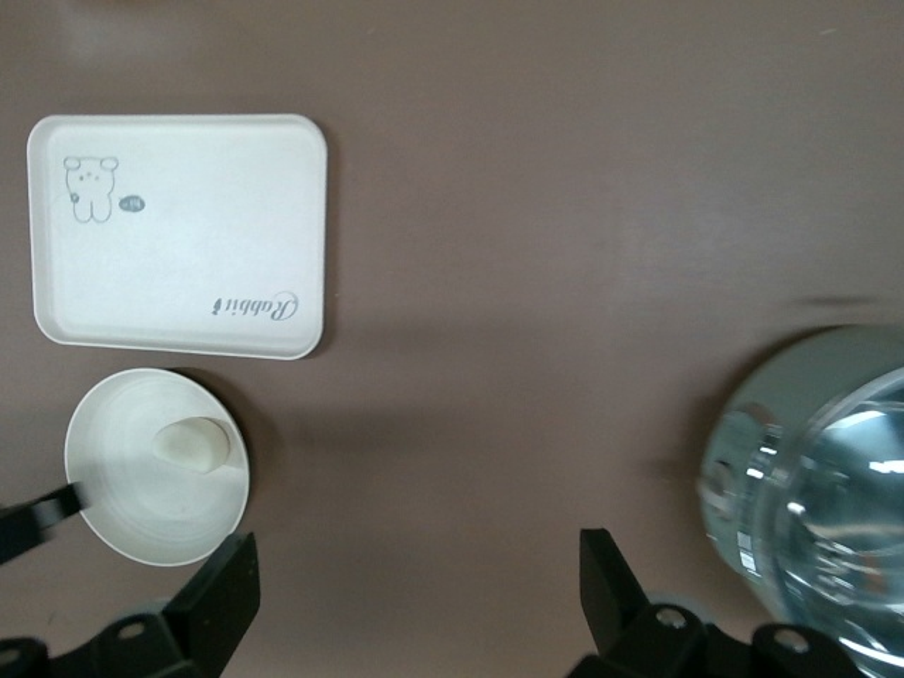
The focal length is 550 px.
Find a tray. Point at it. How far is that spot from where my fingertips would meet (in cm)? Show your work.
Where the fingertips would meet: pixel (419, 540), depth ~ 16.4 cm
Tray: pixel (177, 225), depth ~ 51.8 cm
Forward = object depth - fingertip depth = 51.8 - 16.4 = 35.4 cm
Right of the fingertips ~ -25.5 cm
Down from the fingertips ~ -17.0 cm
Straight-line distance = sqrt(forward**2 + right**2 + down**2) = sqrt(35.4**2 + (-25.5)**2 + (-17.0)**2) = 46.8 cm
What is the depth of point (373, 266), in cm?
49.6
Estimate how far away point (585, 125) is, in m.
0.453
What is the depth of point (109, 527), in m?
0.549
